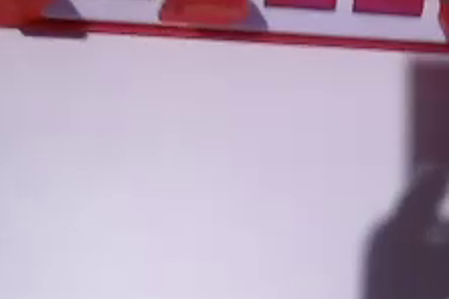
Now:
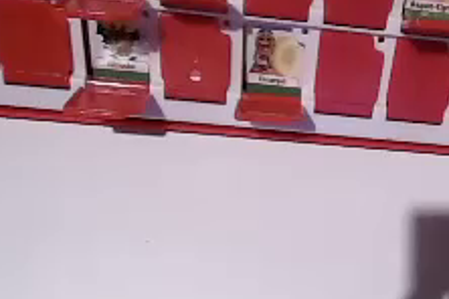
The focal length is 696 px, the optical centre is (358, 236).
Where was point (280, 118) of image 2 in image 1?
[222, 13]
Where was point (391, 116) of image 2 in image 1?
[359, 7]
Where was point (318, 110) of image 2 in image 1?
[269, 2]
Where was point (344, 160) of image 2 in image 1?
[306, 62]
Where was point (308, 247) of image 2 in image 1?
[267, 169]
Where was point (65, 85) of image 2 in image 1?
out of view
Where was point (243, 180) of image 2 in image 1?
[185, 91]
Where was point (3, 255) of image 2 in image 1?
out of view
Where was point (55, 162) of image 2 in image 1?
out of view
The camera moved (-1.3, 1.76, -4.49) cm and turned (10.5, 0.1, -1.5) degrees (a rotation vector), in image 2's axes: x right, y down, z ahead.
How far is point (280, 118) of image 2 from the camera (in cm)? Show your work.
Same point in image 1: (222, 13)
Lens distortion: small
With the camera's turn undone = (222, 13) rotated by (-10.5, -0.1, 1.5) degrees = (230, 144)
Disparity in x = 230 − 280 = -50 px
Pixels from centre = 230 − 358 = -128 px
Depth = (focal length × move right − pixels from centre × move ahead) ÷ disparity = (696 × (-1.3) − (-128) × (-4.49)) ÷ (-50) = (-904.8 − 574.72) ÷ (-50) = -1479.52 ÷ (-50) = 29.6 cm
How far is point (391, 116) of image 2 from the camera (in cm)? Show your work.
Same point in image 1: (359, 7)
Lens distortion: small
With the camera's turn undone = (359, 7) rotated by (-10.5, -0.1, 1.5) degrees = (362, 142)
Disparity in x = 362 − 391 = -29 px
Pixels from centre = 362 − 358 = 4 px
Depth = (focal length × move right − pixels from centre × move ahead) ÷ disparity = (696 × (-1.3) − 4 × (-4.49)) ÷ (-29) = (-904.8 − (-17.96)) ÷ (-29) = -886.84 ÷ (-29) = 30.6 cm
